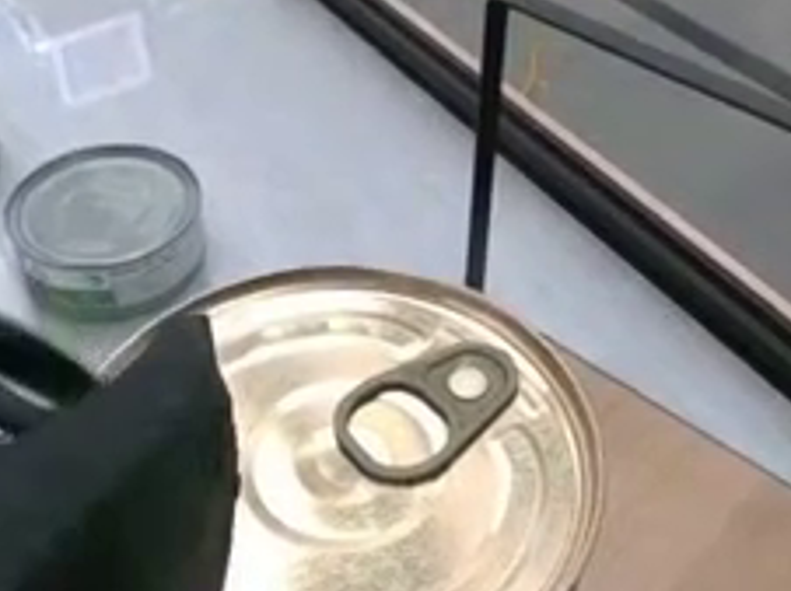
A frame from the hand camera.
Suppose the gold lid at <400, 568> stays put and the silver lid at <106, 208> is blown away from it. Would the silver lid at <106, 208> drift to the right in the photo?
no
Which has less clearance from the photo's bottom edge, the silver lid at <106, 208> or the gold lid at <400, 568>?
the gold lid
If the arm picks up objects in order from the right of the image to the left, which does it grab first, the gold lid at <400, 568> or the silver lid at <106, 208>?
the gold lid
